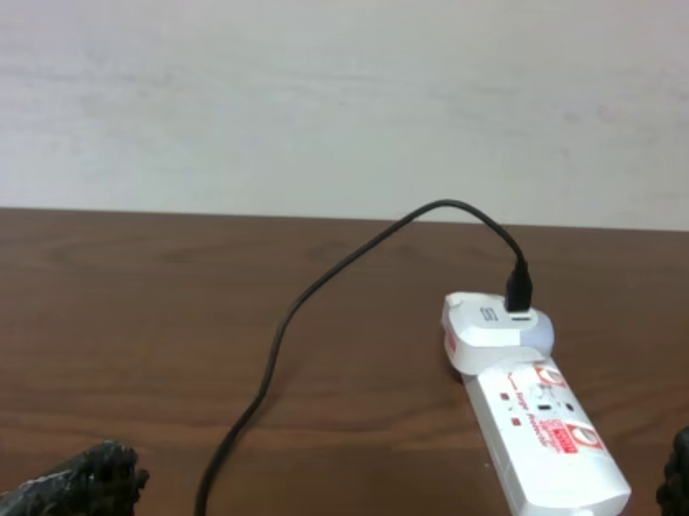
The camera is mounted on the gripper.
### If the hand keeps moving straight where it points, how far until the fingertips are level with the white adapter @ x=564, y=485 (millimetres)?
139 mm

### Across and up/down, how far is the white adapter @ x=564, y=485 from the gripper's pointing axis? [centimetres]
right 9.2 cm / down 13.4 cm

